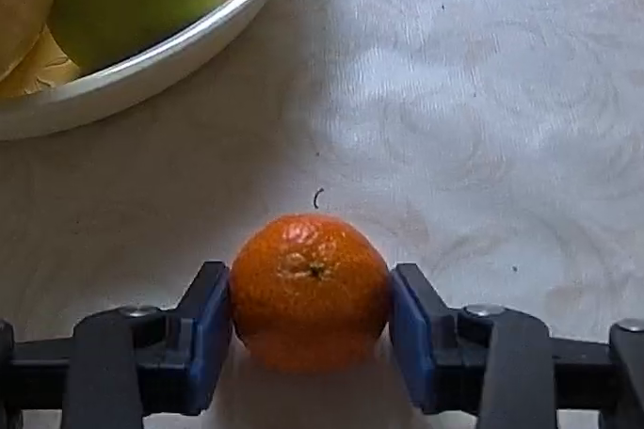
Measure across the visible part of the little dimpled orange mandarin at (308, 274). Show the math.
Actual size: about 3.0 cm
Opposite edges: (305, 214), (314, 374)
Size in pixels = sqrt((314 - 305)^2 + (374 - 214)^2) = 160 px
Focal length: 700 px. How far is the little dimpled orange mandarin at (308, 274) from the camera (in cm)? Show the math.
Depth = focal length * actual size / size in pixels = 700 * 3.0 / 160 = 13.1 cm
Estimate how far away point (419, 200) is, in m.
0.180
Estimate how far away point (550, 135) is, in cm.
19.2
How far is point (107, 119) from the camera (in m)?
0.199
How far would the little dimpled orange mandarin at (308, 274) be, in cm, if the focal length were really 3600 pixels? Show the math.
Depth = focal length * actual size / size in pixels = 3600 * 3.0 / 160 = 67.5 cm
